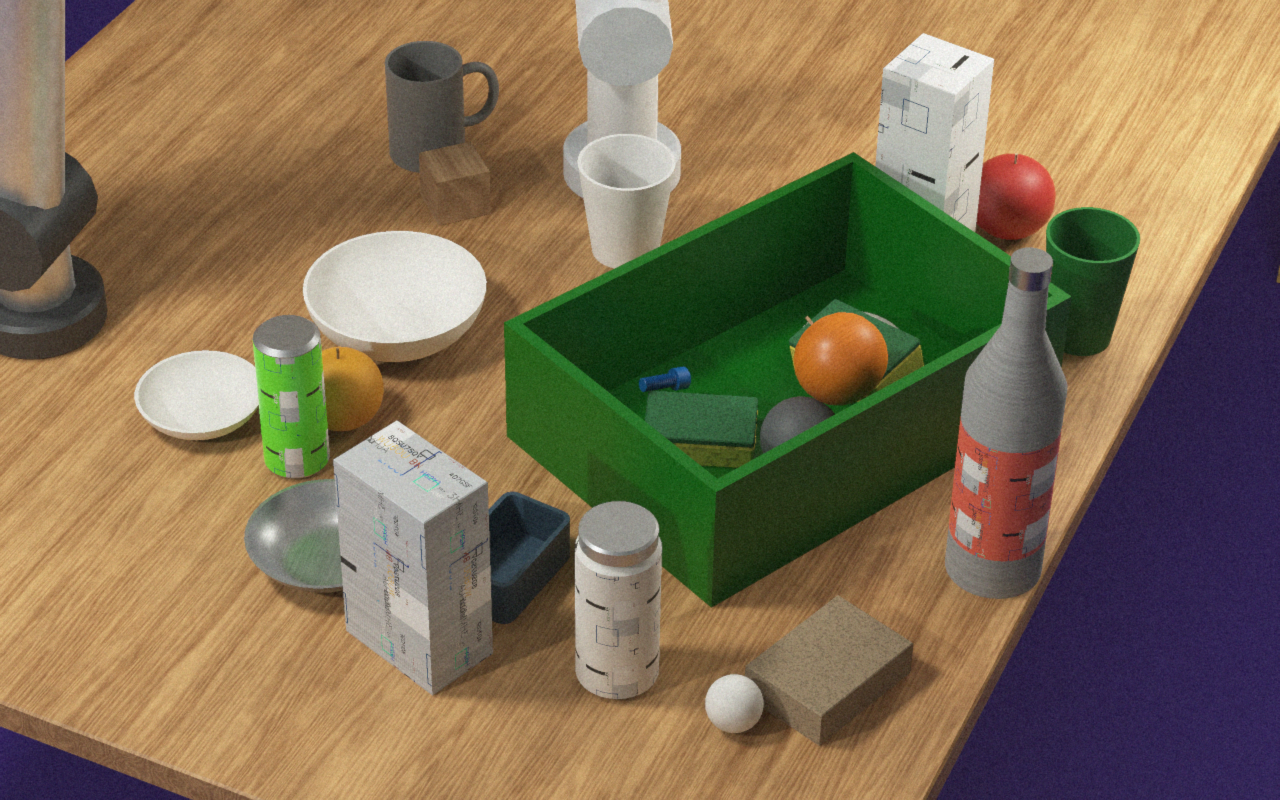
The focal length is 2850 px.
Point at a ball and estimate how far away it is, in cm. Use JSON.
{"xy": [734, 703], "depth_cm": 206.9}
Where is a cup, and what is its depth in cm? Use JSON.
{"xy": [1091, 272], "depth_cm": 236.9}
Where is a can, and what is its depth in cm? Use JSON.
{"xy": [291, 396], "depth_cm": 224.5}
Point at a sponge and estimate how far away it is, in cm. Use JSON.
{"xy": [706, 425], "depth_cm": 231.4}
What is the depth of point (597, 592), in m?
2.049
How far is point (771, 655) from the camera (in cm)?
211.4
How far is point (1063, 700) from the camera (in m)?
3.119
